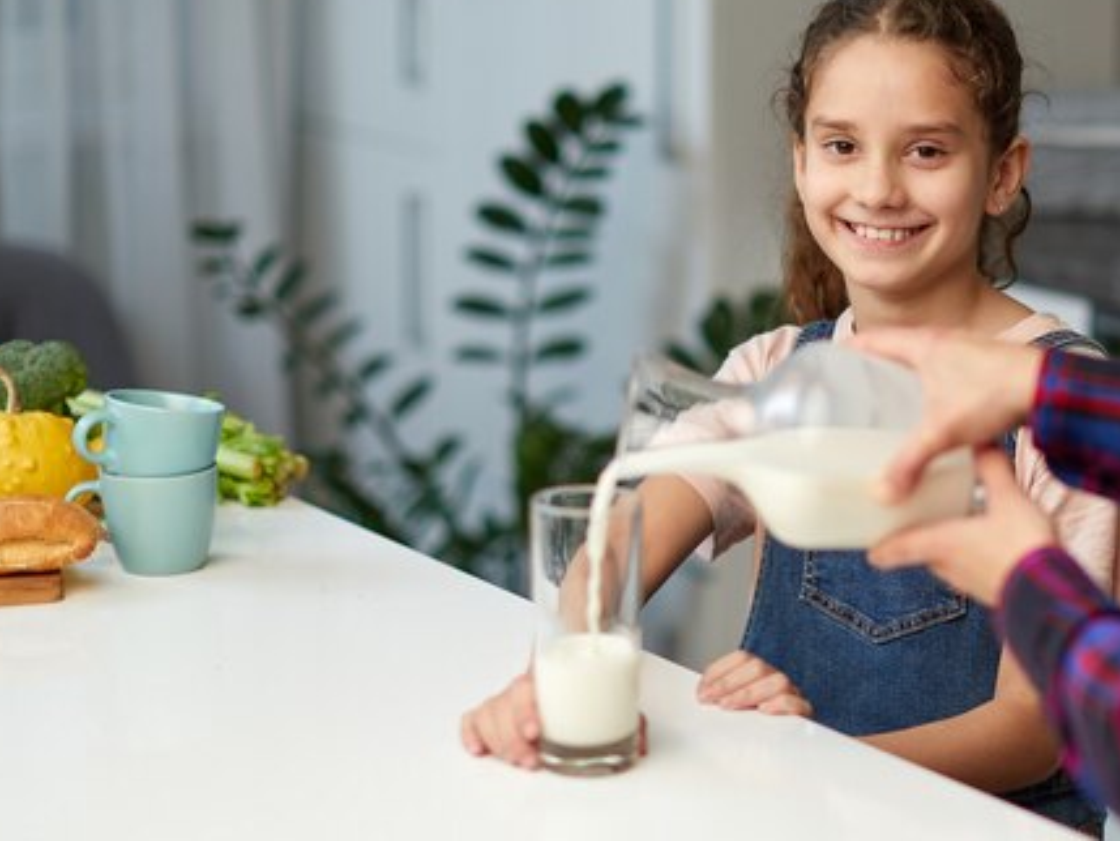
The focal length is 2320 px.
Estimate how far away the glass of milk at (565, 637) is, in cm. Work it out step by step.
Edges: (585, 484), (585, 775)
Physical size ~ 18.1 cm
Size in the image = 775 - 484 = 291 px
Distance from the camera = focal length * physical size / size in the image = 2320 * 18.1 / 291 = 144.3 cm
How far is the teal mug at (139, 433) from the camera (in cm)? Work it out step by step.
Edges: (73, 429), (220, 437)
Physical size ~ 11.9 cm
Size in the image = sqrt((220 - 73)**2 + (437 - 429)**2) = 147 px
Distance from the camera = focal length * physical size / size in the image = 2320 * 11.9 / 147 = 187.8 cm
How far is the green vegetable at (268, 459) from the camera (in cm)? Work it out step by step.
Edges: (243, 418), (244, 505)
Physical size ~ 7.9 cm
Size in the image = sqrt((244 - 243)**2 + (505 - 418)**2) = 87 px
Distance from the camera = focal length * physical size / size in the image = 2320 * 7.9 / 87 = 210.7 cm
